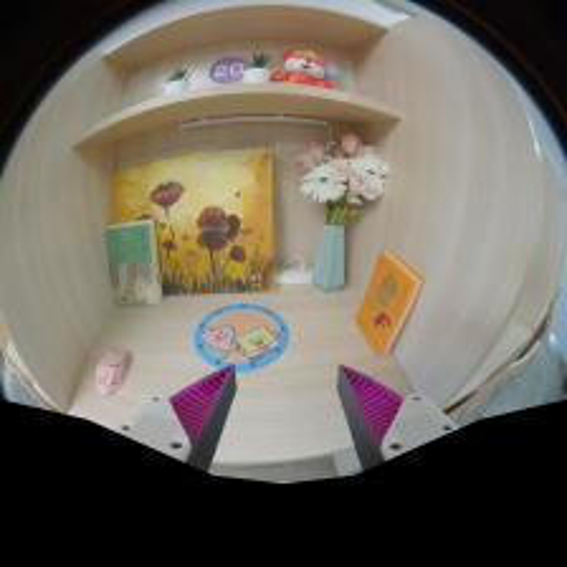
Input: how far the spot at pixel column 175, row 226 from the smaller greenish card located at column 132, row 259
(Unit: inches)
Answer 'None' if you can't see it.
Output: 6.2 in
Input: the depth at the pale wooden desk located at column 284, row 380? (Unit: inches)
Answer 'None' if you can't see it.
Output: 15.3 in
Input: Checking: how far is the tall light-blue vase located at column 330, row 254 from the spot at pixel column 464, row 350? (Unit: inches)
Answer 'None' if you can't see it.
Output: 16.0 in
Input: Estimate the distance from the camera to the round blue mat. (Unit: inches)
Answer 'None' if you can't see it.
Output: 19.2 in
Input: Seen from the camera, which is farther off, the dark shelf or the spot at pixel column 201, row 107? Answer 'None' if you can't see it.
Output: None
